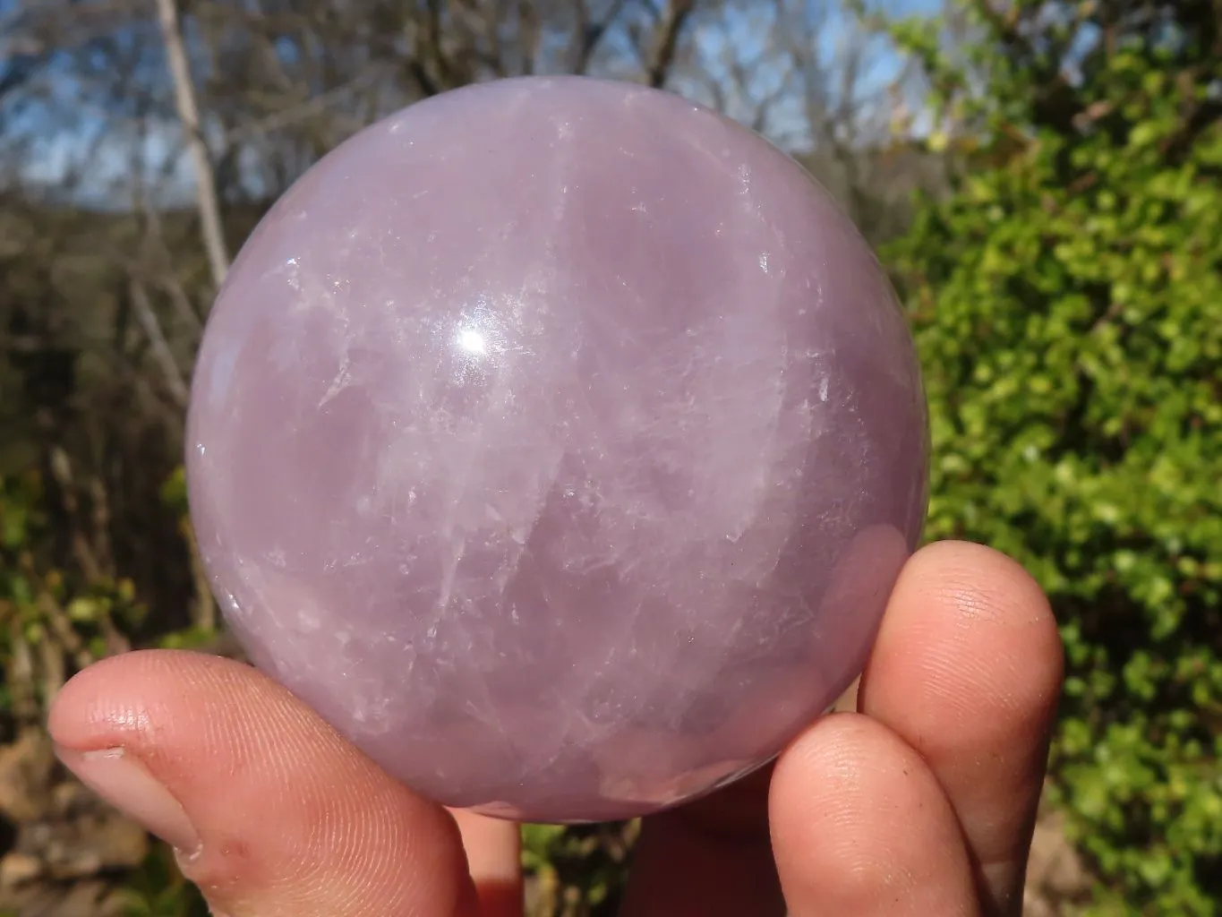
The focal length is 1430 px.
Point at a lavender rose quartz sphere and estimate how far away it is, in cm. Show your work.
Location: (559, 450)
Edge pixels: (364, 132), (756, 762)
Span in the image = √((756 - 364)² + (762 - 132)²) = 742 px
Real span ≈ 6.3 cm
Depth = focal length · real span / span in the image = 1430 · 6.3 / 742 = 12.1 cm
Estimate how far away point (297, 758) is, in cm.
12.9
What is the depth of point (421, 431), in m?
0.117
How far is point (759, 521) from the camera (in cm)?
12.0
